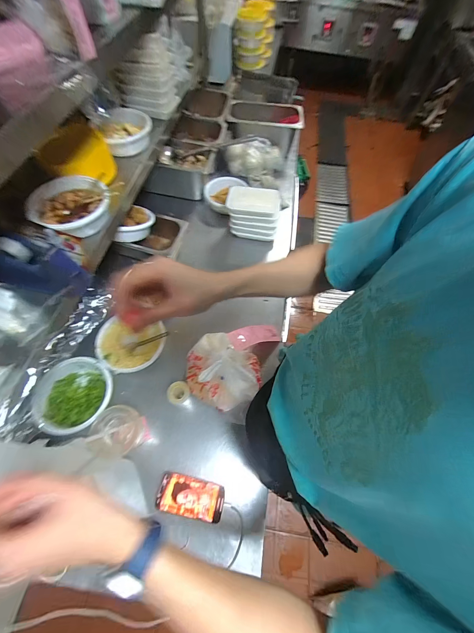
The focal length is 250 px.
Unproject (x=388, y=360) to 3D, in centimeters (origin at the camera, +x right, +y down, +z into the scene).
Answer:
(15.0, 4.4, 25.1)

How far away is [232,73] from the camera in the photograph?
1.351m

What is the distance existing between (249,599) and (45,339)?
484 mm

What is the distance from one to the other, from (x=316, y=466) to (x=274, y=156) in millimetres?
1155

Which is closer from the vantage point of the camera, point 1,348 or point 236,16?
point 1,348

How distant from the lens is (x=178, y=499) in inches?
21.75

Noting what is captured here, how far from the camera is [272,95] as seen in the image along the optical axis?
4.915 ft

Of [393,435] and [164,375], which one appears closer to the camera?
[393,435]

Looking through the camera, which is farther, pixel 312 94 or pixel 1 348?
pixel 312 94

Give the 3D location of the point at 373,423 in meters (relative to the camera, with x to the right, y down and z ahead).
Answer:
(0.136, 0.106, 0.252)

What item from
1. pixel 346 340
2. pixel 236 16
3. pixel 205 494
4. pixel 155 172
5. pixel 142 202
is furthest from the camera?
pixel 236 16

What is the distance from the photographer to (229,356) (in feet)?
1.910

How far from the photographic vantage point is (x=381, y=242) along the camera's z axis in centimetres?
31.5

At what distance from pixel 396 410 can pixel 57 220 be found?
0.713 meters

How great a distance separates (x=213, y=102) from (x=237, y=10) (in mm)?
553

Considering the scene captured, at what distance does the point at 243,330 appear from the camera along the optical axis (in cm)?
65.5

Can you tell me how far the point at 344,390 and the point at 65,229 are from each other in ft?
1.922

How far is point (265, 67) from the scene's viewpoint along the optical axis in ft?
5.044

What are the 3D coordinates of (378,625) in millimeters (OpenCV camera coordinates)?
(122, 265, 220)

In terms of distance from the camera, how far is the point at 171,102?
780 mm

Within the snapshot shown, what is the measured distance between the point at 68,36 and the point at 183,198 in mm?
589

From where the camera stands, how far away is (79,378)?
66.0 cm

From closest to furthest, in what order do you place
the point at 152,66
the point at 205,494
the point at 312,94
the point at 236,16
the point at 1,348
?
the point at 1,348 < the point at 205,494 < the point at 152,66 < the point at 236,16 < the point at 312,94
